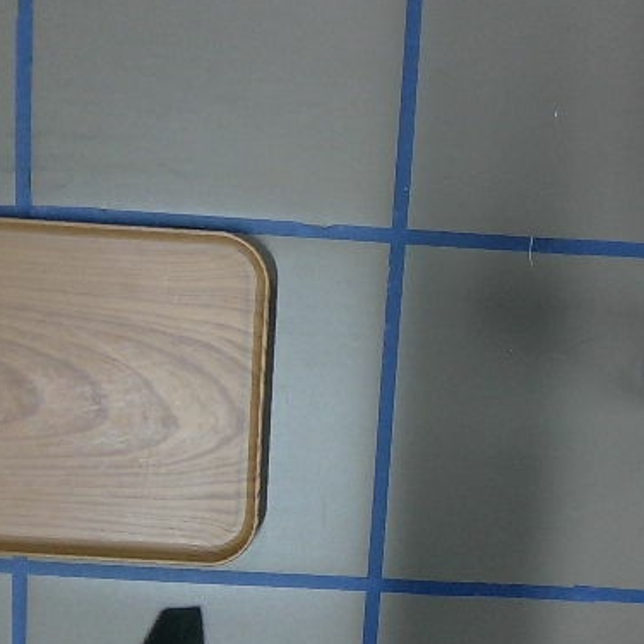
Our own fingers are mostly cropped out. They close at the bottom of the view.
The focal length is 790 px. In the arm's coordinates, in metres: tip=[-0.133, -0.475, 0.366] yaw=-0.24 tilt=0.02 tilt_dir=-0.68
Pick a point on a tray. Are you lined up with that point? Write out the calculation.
Tray: pixel (50, 386)
Spot straight below the gripper: (387, 361)
Gap right in the image ≈ -0.223 m
Gap up in the image ≈ -0.014 m
Image right, in the arm's axes = (cos(yaw), sin(yaw)) = (cos(-0.24), sin(-0.24)) = (0.971, -0.238)
Image up, in the arm's axes = (-sin(yaw), cos(yaw)) = (0.238, 0.971)
Move = gap right × image right + gap up × image up = -0.223 × (0.971, -0.238) + (-0.014) × (0.238, 0.971) = (-0.220, 0.039) m
New position = tip + move = (-0.133, -0.475) + (-0.220, 0.039) = (-0.353, -0.436) m
Length of the move = √((-0.220)² + 0.039²) = 0.223 m
Lined up (within 0.02 m)? 0.223 ≥ 0.02, so no
